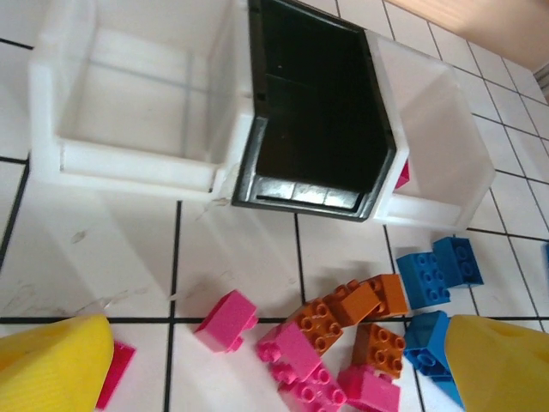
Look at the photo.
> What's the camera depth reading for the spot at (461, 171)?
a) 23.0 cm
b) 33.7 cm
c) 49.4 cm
b) 33.7 cm
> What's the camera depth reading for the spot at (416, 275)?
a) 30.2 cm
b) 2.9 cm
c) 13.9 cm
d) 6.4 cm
a) 30.2 cm
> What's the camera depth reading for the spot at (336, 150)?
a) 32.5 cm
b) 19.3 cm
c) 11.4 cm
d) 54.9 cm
a) 32.5 cm
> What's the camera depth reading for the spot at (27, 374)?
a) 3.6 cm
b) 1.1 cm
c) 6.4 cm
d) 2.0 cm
c) 6.4 cm
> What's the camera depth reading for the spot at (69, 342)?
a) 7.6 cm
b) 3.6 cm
a) 7.6 cm
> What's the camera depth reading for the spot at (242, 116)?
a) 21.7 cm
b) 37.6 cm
a) 21.7 cm
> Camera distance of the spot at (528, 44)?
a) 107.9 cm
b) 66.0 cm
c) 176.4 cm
b) 66.0 cm
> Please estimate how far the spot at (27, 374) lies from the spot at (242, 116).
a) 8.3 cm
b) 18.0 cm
b) 18.0 cm
